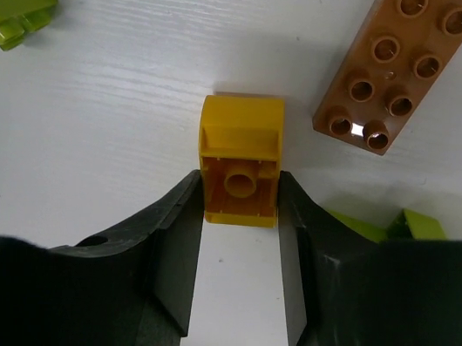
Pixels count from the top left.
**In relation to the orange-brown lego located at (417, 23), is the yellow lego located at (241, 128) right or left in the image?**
left

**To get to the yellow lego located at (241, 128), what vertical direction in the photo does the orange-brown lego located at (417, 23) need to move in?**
down

